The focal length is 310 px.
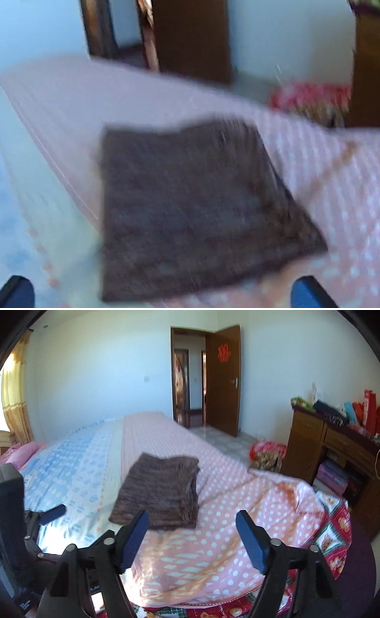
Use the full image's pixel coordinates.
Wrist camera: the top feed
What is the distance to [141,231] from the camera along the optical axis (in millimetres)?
278

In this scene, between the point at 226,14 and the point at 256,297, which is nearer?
the point at 256,297

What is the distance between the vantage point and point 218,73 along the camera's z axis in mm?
2551

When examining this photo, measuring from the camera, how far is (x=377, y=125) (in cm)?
116.5

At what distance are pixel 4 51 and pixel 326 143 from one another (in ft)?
7.507

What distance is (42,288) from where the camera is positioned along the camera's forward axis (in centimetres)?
25.8

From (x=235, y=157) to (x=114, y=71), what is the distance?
70.0cm

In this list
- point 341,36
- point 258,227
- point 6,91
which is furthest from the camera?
point 341,36

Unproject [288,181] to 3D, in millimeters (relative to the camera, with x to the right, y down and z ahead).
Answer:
(131, 34, 394)

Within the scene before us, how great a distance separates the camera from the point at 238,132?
14.95 inches

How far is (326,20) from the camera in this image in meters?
1.691

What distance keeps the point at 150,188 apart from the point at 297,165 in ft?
0.725

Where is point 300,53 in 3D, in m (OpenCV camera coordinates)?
(0.764, -0.702, 1.962)

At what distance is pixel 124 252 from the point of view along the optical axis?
0.262 meters

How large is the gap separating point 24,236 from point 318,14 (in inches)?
78.56

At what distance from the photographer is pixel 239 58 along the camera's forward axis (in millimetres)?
2421

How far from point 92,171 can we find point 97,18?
12.853ft

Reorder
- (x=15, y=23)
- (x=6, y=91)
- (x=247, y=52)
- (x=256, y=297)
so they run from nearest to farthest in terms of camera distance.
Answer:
(x=256, y=297) < (x=6, y=91) < (x=15, y=23) < (x=247, y=52)

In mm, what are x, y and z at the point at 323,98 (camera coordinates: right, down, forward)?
(735, -317, 1582)

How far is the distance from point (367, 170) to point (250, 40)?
210.8cm

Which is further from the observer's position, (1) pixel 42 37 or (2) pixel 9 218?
(1) pixel 42 37

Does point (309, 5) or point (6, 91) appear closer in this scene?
point (6, 91)

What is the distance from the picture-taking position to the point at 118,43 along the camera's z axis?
4087 mm
